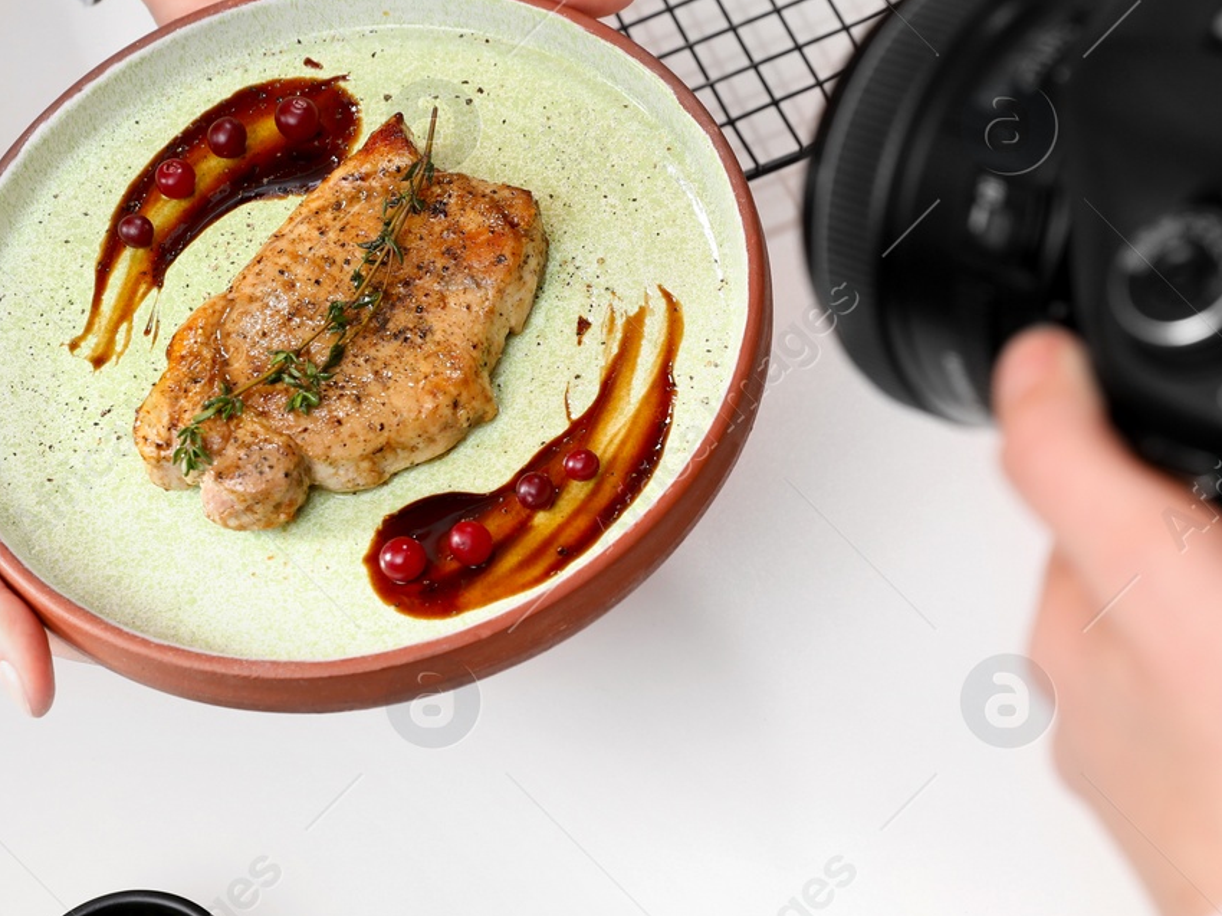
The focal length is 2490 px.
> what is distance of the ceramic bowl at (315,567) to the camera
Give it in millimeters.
The ceramic bowl at (315,567) sits about 650mm away.
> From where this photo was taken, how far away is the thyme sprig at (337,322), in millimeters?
I'd estimate 666mm.
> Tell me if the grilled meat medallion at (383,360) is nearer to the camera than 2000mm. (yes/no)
Yes.
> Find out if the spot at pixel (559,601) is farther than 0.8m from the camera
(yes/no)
No.
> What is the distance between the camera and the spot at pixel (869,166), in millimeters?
Approximately 528mm.
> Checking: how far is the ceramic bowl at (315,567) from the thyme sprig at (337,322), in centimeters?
Straight line: 6.6cm.
